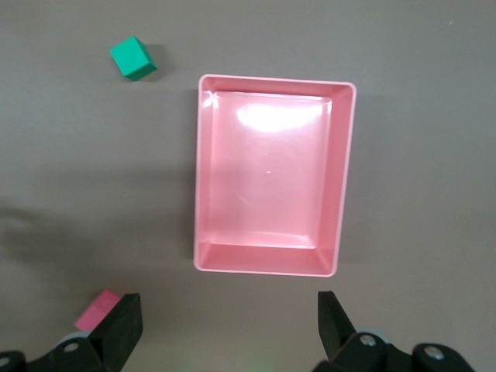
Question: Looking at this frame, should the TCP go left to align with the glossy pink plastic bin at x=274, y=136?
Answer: no

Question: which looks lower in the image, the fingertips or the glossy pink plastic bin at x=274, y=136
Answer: the fingertips

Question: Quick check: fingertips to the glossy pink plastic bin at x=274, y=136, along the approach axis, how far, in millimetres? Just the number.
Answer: 417

